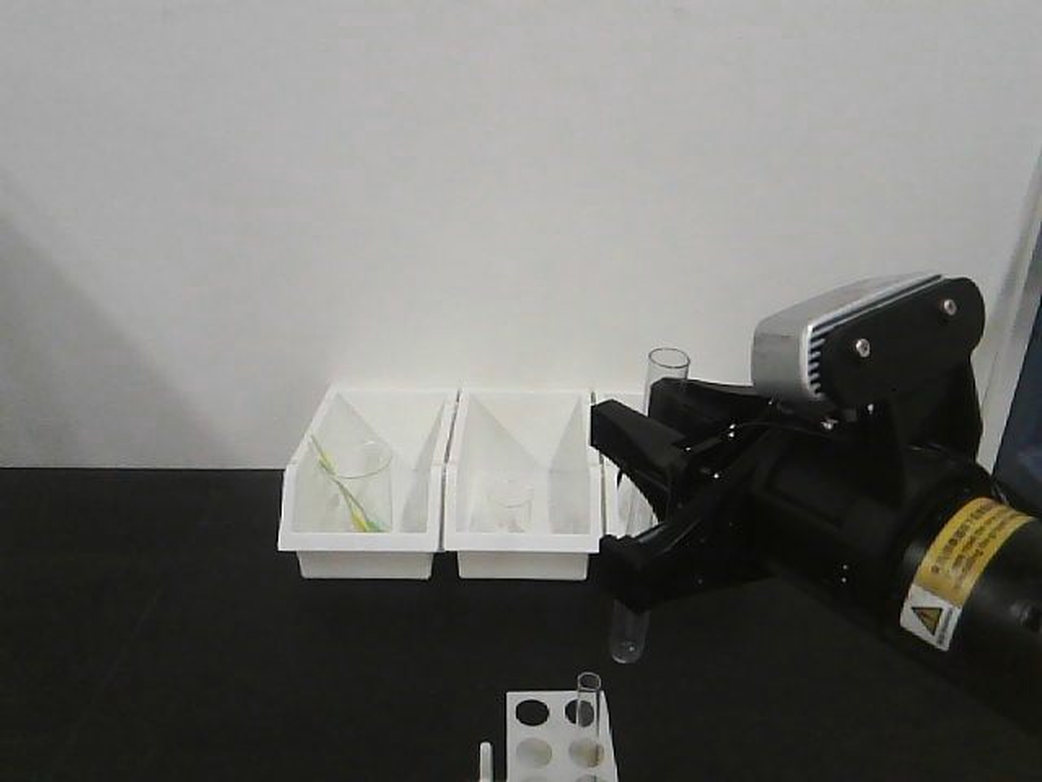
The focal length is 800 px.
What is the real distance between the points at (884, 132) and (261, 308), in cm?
70.3
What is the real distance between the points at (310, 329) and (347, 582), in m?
0.296
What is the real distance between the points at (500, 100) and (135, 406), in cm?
57.2
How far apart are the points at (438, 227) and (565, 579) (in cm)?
39.8
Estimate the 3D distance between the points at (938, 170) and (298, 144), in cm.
67.9
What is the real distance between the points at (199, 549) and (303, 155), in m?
0.441
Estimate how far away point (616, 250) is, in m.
0.884
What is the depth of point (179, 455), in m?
1.009
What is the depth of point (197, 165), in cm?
86.2
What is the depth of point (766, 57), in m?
0.807
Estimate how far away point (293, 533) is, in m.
0.780
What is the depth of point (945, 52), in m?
0.794
